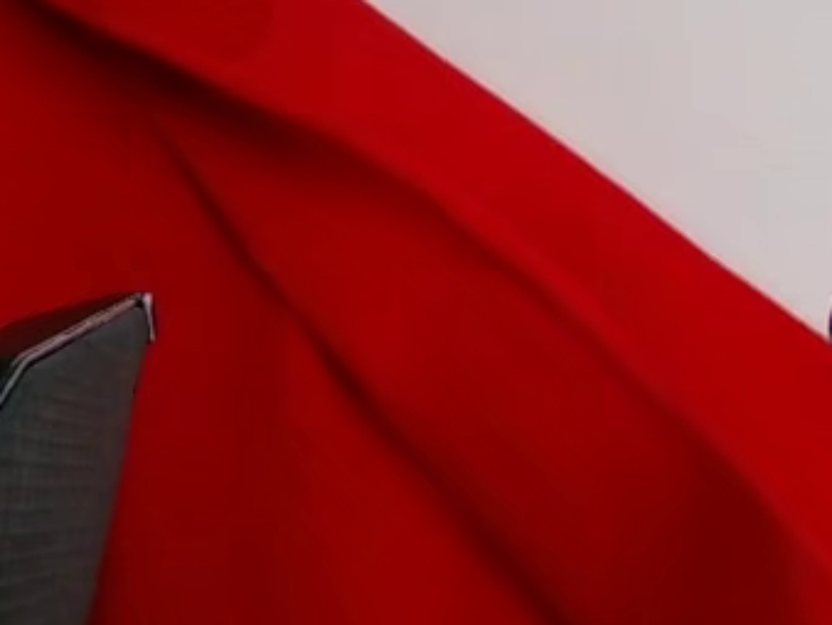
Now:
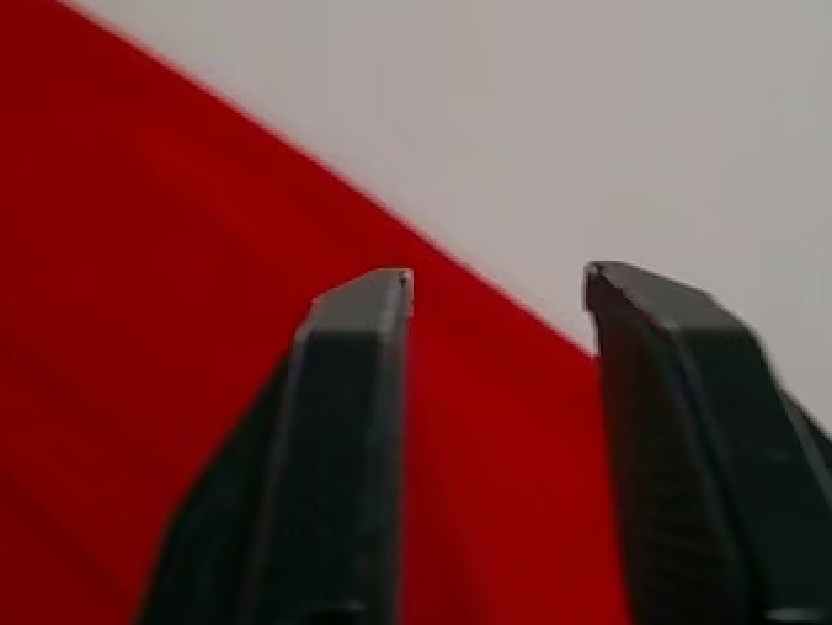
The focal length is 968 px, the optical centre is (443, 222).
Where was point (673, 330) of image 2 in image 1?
on the gripper
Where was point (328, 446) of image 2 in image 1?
on the gripper
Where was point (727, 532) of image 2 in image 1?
on the gripper
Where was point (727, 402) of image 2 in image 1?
on the gripper
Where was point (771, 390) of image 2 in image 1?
on the gripper
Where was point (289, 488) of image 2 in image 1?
on the gripper
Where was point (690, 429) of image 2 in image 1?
on the gripper
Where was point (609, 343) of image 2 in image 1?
on the gripper
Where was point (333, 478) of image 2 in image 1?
on the gripper
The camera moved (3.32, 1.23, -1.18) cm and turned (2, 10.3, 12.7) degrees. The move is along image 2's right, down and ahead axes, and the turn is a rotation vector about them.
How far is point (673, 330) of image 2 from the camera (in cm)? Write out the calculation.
Same point in image 1: it moves with the camera, so can't triangulate
Depth by eye ≈ 7.3 cm
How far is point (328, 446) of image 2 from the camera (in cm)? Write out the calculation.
Same point in image 1: it moves with the camera, so can't triangulate
Depth by eye ≈ 6.5 cm
